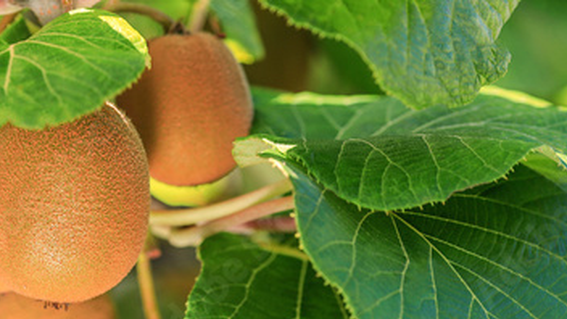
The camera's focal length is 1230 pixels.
Determine the physical width of the fruit stem at pixel (219,207). Report lengths in cm. Just the number. Answer: 0.5
Which is at less depth: the brown fuzzy kiwi at pixel (65,207) or the fruit stem at pixel (219,207)? Answer: brown fuzzy kiwi
If I'm looking through this camera, how far away is the green leaf at pixel (424,142)? Report lengths in cm. Just the number. Answer: 38.1
What's the 3D distance the fruit stem at pixel (219,207) to the brown fuzzy kiwi at pixel (65,207)? Report lengths in cm. Just the number. Answer: 8.7
